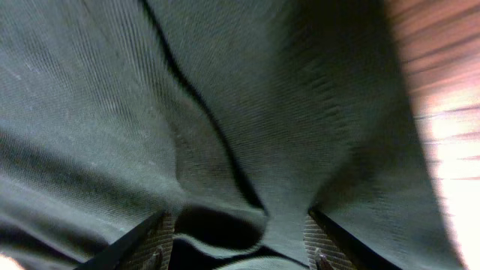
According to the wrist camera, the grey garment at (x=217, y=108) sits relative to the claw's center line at forty-eight millimetres up.
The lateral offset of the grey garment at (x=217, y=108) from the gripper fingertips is six millimetres left.
